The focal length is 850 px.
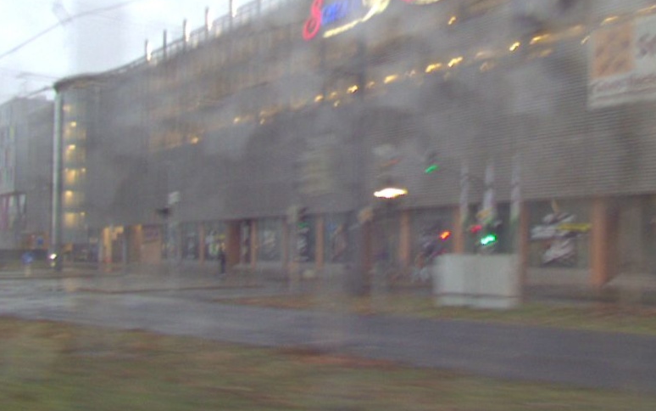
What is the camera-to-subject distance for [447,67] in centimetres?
5385

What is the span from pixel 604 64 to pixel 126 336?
34.5 m

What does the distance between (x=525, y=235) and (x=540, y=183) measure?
10.4ft

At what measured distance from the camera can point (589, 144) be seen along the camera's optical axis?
4486 centimetres

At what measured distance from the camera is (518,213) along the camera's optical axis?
151 ft

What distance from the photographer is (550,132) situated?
46.7 metres

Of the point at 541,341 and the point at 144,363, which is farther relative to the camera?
the point at 541,341

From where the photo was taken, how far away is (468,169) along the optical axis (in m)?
52.0

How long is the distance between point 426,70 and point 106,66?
169 ft

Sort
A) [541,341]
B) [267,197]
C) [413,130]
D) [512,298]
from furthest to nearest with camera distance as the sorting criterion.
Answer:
[267,197] > [413,130] > [512,298] > [541,341]

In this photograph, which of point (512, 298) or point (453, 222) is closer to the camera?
point (512, 298)

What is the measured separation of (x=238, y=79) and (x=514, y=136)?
34615 mm

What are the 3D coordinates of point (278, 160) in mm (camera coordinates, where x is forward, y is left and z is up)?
(71212, 4116, 3623)

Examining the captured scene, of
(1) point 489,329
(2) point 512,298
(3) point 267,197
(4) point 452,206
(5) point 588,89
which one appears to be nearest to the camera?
(1) point 489,329

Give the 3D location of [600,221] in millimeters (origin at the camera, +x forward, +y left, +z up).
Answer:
(44056, -14289, -817)

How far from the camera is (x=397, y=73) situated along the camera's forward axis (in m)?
58.1

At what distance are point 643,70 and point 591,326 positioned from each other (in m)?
26.4

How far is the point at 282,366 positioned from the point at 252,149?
63357 mm

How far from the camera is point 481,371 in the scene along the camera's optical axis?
11436mm

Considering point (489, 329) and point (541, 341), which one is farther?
point (489, 329)

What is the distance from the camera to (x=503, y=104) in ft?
163

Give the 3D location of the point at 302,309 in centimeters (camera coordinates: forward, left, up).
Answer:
(2475, 70, -298)

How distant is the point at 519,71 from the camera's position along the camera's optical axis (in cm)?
4906
